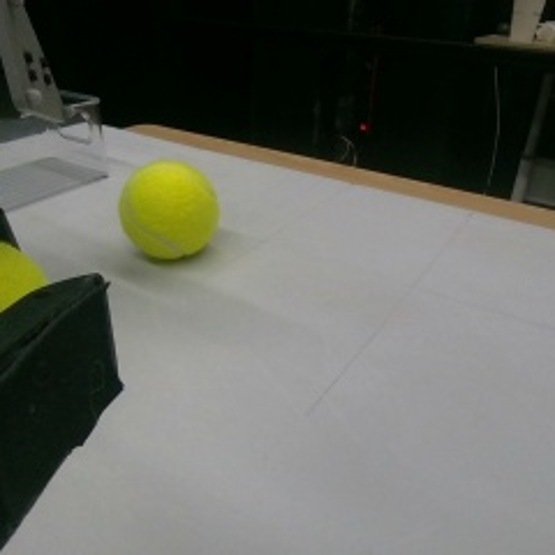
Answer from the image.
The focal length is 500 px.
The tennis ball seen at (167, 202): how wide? 2.5 inches
